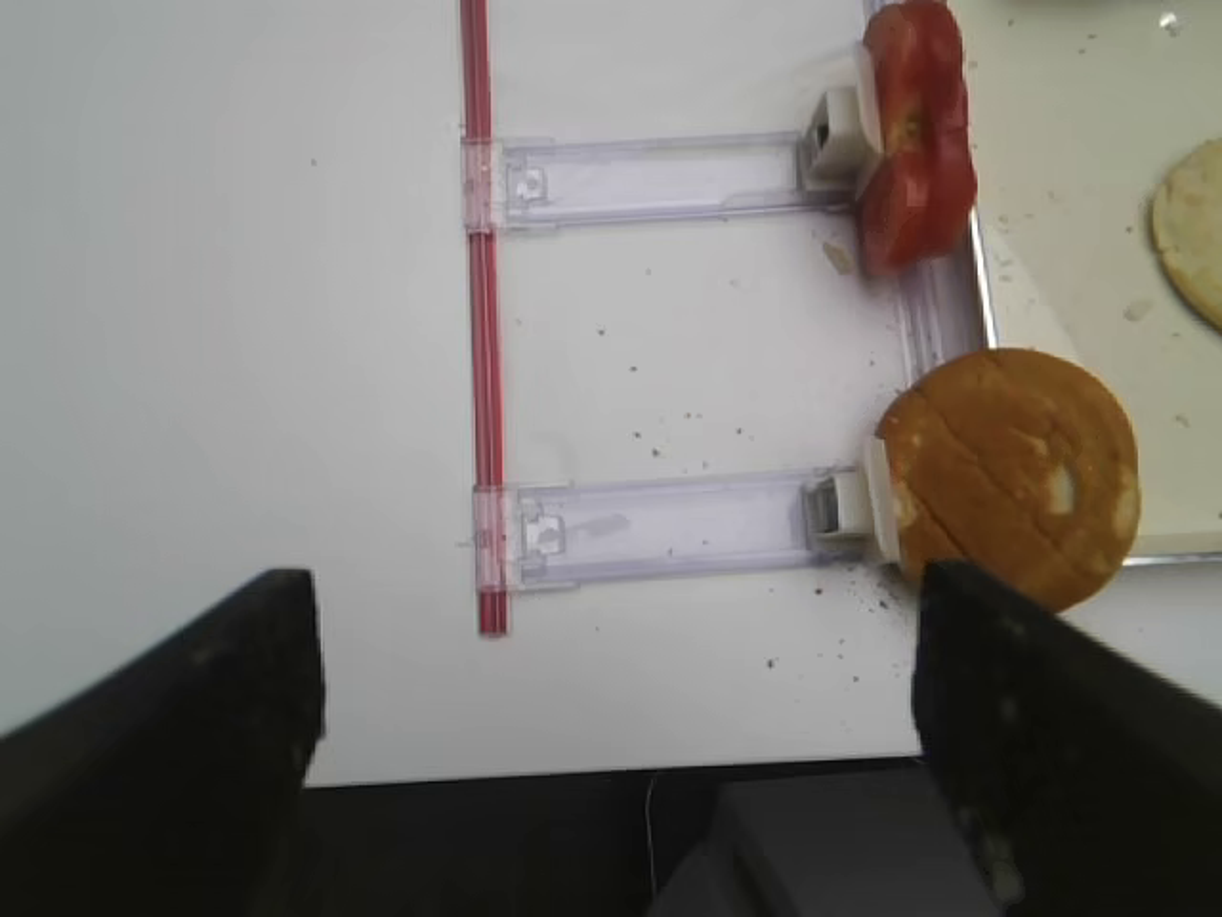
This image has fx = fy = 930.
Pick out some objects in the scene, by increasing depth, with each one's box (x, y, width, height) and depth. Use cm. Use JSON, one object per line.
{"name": "brown round bun", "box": [876, 350, 264, 261], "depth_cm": 29.2}
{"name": "red tomato slice", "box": [859, 151, 73, 124], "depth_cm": 31.6}
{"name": "clear plastic rail", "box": [475, 468, 390, 124], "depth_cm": 34.3}
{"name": "red rod", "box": [460, 0, 48, 636], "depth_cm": 36.8}
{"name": "white tray", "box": [953, 0, 269, 560], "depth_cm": 37.5}

